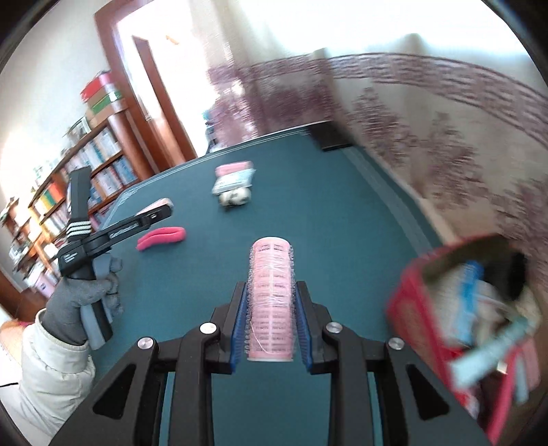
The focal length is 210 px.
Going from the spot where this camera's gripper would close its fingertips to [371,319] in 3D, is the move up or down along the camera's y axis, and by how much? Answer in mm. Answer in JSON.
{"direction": "down", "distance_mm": 49}

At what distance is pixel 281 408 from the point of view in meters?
0.143

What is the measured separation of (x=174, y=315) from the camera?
0.245 m

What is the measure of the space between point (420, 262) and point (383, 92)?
0.253 meters

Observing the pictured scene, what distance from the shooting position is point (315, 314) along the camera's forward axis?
0.089m

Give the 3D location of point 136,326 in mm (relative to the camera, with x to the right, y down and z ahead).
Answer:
(-198, 136, 244)

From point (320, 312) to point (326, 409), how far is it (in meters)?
0.128

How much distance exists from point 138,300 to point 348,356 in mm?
331

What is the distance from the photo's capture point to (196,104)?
2613mm

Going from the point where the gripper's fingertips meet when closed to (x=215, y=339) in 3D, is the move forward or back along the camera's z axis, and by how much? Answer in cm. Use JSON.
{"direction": "back", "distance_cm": 5.7}

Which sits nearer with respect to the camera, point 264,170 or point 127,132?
point 264,170

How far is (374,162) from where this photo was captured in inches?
14.06

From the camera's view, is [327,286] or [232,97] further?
[232,97]

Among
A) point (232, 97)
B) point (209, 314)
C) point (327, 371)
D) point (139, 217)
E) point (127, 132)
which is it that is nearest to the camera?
point (327, 371)

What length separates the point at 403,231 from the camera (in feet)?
0.782

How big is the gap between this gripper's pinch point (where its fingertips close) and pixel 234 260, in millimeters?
165

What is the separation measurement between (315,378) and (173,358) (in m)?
0.149

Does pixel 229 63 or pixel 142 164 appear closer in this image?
pixel 229 63

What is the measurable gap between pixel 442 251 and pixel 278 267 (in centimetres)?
14.9

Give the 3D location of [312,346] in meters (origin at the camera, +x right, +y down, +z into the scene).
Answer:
(0.016, 0.042, 0.071)

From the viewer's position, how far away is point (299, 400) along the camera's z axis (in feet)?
0.476

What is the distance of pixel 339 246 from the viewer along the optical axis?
254 mm

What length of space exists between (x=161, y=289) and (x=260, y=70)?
0.568 meters

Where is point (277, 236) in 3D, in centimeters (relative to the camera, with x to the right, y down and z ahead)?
(1.0, 0.3, 29.5)

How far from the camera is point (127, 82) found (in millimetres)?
885

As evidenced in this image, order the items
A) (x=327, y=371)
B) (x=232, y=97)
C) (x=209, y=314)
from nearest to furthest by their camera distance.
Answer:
1. (x=327, y=371)
2. (x=209, y=314)
3. (x=232, y=97)

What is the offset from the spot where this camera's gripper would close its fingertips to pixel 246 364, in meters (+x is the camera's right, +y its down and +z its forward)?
(-0.025, 0.095, 0.053)
